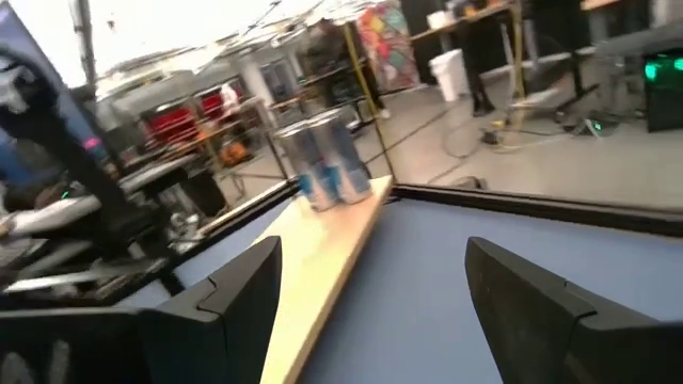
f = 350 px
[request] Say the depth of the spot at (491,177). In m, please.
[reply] The spot at (491,177) appears at a camera distance of 2.25 metres.
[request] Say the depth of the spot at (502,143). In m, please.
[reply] The spot at (502,143) appears at a camera distance of 2.72 metres.
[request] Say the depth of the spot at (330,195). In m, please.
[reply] The spot at (330,195) appears at a camera distance of 0.55 metres.
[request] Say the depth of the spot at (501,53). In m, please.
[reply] The spot at (501,53) appears at a camera distance of 3.64 metres.
